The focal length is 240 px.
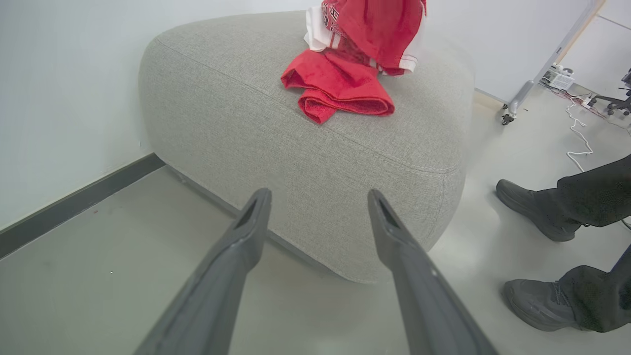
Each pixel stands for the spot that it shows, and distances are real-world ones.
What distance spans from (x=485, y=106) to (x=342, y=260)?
1675 mm

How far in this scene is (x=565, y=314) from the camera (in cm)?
49.9

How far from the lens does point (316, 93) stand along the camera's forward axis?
292 millimetres

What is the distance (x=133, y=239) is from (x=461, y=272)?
29.31 inches

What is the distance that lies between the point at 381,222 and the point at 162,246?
0.498m

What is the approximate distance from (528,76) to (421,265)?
6.104 feet

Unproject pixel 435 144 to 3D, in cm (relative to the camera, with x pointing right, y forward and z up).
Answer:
(15.5, 31.2, 5.7)

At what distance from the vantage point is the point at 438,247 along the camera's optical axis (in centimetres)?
63.4

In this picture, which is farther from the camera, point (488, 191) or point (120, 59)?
point (488, 191)

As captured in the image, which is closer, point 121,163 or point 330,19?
point 330,19

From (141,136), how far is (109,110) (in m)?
0.090

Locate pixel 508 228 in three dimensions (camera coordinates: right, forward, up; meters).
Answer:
(0.610, 0.750, -0.130)

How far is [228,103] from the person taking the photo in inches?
12.93

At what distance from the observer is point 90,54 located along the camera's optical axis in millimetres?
364

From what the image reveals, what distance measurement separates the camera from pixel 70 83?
359mm

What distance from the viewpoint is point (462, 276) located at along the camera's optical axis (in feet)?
1.930

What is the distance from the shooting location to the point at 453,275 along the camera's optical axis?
22.95 inches

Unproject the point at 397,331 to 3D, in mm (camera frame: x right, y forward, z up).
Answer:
(158, 461, -279)

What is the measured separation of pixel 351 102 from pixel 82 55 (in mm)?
426

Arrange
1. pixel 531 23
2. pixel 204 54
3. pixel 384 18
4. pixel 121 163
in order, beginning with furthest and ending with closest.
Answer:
pixel 531 23 > pixel 121 163 > pixel 204 54 > pixel 384 18

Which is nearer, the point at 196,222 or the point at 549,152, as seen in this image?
the point at 196,222

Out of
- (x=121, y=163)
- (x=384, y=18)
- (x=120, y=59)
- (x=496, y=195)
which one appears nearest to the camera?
(x=384, y=18)

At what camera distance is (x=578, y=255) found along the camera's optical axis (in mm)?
732
